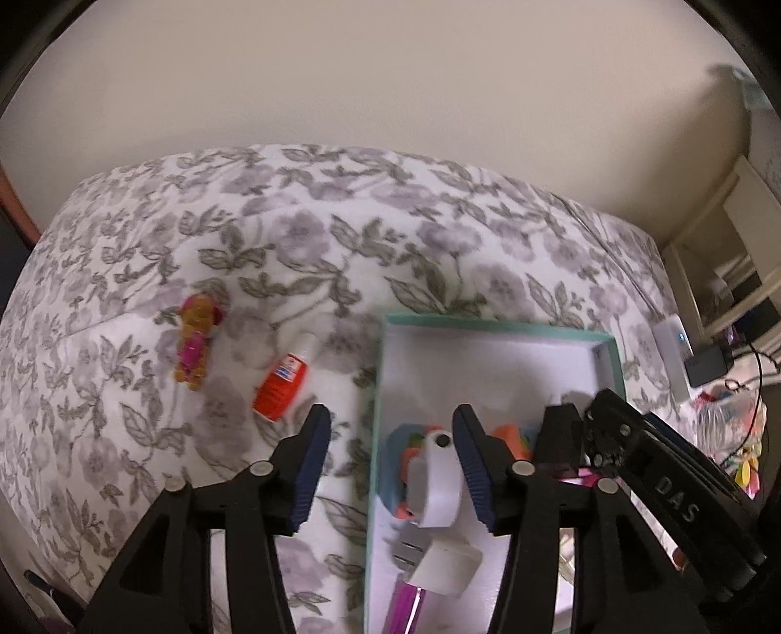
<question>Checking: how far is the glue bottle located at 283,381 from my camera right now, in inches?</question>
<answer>8.3 inches.</answer>
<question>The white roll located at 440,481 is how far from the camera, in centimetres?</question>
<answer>14.5 centimetres.</answer>
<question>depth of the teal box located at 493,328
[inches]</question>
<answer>9.4 inches.</answer>
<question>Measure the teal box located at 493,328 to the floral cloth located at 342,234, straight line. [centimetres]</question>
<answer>17.2 centimetres.</answer>
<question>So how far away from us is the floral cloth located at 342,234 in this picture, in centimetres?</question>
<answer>28.9 centimetres.</answer>
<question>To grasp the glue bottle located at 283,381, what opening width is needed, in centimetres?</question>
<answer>2.6 centimetres.</answer>
